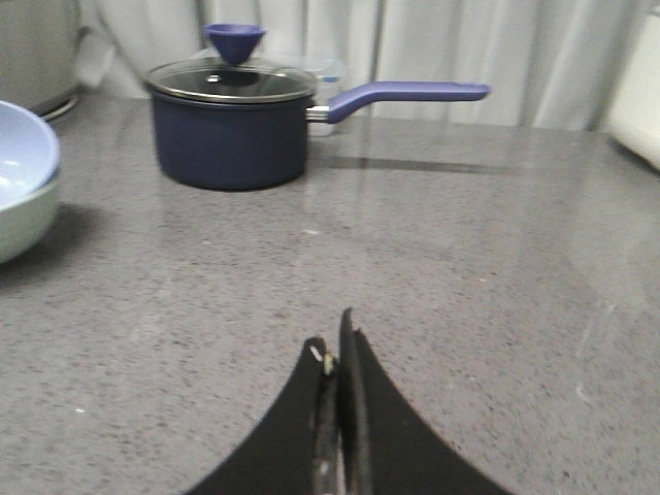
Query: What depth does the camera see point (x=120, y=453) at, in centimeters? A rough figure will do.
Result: 23
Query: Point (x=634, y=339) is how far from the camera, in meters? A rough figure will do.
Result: 0.32
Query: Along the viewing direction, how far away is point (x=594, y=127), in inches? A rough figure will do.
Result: 29
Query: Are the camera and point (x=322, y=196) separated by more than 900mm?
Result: no
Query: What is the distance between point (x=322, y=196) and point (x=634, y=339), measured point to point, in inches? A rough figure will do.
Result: 11
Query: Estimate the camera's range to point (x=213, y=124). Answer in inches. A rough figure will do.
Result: 18
